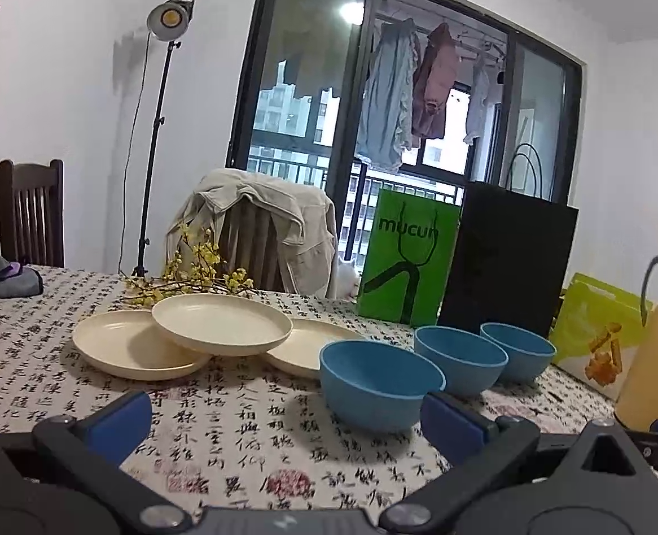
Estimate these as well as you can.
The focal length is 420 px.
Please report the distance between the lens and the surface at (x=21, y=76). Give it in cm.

83.5 centimetres.

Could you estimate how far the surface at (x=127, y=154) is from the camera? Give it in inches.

75.3 inches.

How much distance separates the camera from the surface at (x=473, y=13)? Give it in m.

2.391 metres.

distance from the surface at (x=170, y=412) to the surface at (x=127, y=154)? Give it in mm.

1860 millimetres.

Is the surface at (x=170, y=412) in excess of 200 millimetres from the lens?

Yes.

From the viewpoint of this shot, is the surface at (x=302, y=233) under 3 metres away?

Yes.

